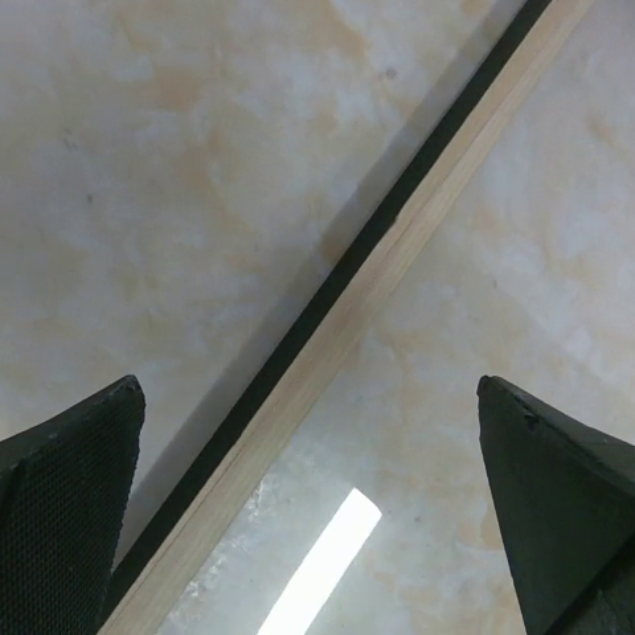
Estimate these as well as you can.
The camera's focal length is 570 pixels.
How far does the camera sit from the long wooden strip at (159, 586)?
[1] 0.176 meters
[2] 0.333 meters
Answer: 1
